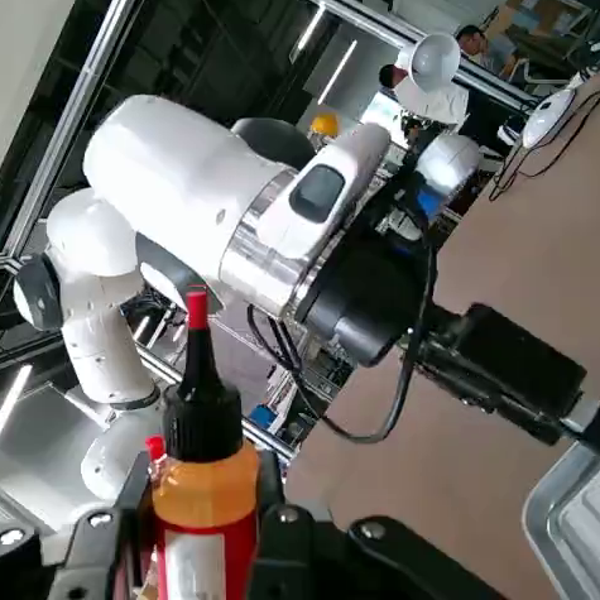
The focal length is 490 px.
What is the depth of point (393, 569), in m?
0.09
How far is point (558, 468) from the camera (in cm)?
35.4
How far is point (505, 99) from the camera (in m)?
1.19
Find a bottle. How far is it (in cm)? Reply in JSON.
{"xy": [204, 493], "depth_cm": 12.0}
